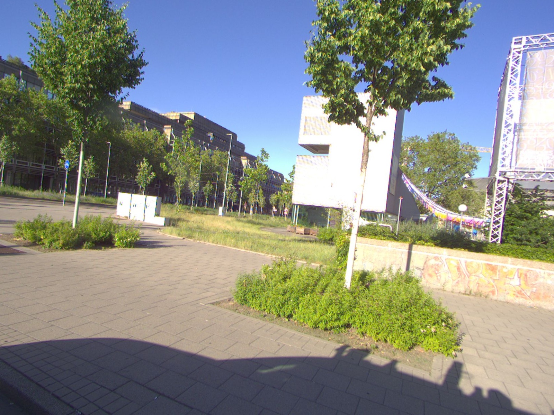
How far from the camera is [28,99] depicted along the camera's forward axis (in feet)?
171

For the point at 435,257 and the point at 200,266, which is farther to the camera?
the point at 435,257

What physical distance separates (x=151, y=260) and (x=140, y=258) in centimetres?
34

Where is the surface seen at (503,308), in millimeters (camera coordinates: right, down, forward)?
(4424, 1911, 6871)

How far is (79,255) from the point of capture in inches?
272

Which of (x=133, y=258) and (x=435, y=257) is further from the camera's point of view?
(x=435, y=257)

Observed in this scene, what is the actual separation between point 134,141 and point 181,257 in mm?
71372

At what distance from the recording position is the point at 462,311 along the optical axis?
6.17 m

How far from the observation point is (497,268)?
25.2 feet

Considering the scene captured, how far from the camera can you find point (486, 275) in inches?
306

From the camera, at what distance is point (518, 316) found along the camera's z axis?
20.8 ft

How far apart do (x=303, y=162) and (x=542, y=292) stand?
29.3 meters

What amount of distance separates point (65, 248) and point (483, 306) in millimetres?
8784

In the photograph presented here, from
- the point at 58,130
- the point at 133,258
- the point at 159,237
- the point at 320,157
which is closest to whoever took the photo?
the point at 133,258

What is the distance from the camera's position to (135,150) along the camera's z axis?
72.5 meters

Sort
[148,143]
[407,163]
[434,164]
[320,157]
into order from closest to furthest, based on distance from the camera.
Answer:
[320,157] → [434,164] → [148,143] → [407,163]

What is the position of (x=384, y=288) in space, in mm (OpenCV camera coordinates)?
(1686, 1247, 5466)

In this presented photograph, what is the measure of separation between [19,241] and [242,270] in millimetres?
5396

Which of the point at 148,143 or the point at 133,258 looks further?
the point at 148,143

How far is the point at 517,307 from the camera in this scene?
7118 millimetres

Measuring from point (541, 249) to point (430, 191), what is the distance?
58.9m

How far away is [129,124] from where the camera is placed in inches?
365

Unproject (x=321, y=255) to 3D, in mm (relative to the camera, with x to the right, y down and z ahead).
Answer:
(1282, 1362, 9987)
